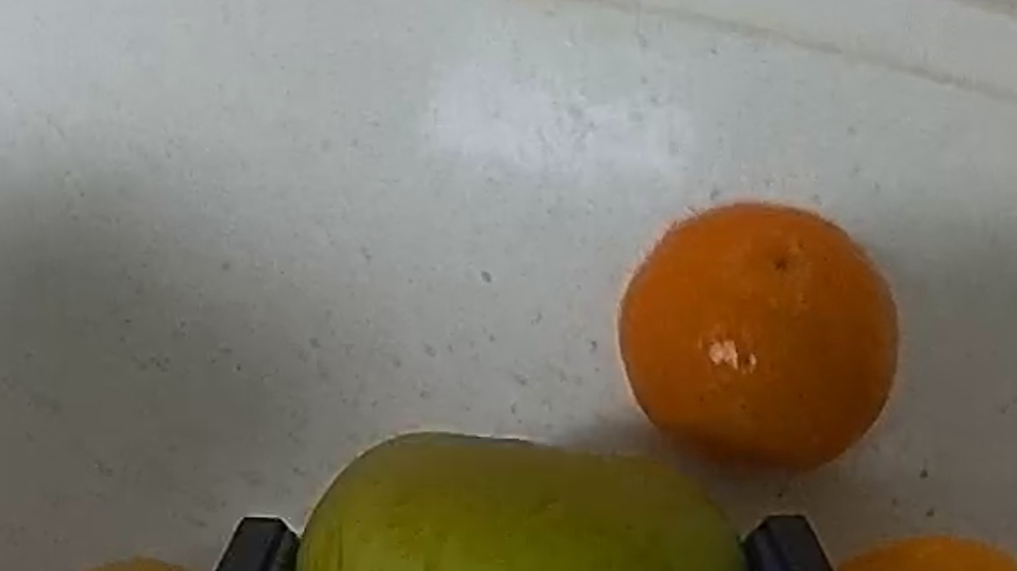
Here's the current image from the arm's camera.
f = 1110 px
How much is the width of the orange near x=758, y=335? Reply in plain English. roughly 4.0 centimetres
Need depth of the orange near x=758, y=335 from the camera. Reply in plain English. 14.4 centimetres, roughly.
